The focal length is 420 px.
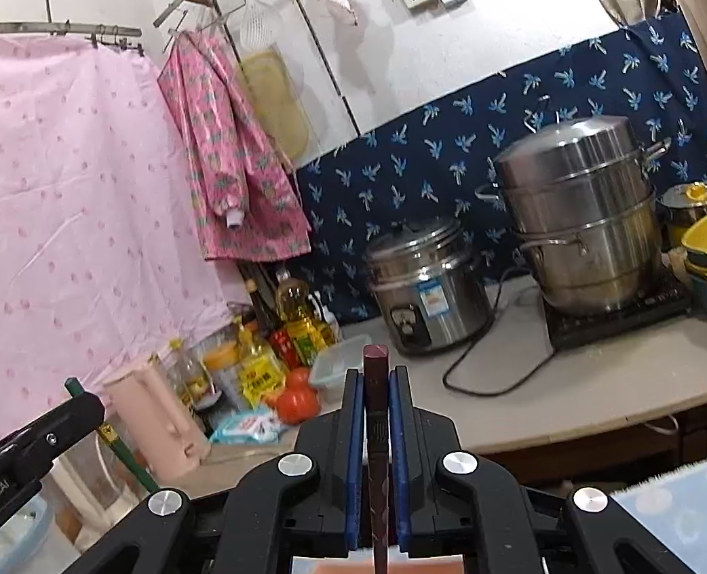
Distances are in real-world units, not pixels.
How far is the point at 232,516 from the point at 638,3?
119.0cm

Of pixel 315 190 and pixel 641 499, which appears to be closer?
pixel 641 499

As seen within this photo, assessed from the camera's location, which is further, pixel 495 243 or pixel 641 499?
pixel 495 243

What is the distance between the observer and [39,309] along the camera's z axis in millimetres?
702

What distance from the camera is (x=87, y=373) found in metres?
0.77

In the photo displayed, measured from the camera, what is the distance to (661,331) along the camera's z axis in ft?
1.89

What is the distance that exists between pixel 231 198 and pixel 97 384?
57.0 centimetres

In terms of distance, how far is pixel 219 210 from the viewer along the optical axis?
3.424 feet

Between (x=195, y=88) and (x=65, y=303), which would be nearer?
(x=65, y=303)

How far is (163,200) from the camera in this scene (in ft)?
3.58

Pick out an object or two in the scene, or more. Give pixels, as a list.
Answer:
- green chopstick [121, 451]
- dark maroon chopstick [376, 495]

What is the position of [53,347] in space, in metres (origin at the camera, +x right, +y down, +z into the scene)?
(-0.631, 0.130, 0.713)

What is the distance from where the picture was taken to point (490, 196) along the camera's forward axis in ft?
3.17

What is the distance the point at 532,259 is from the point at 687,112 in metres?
0.53

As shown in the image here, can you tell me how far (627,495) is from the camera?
0.38 metres

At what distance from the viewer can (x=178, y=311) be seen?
1080 mm

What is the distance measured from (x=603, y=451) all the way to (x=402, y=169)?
81.1 centimetres

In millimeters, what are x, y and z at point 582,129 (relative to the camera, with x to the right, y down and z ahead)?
(354, -247, 552)
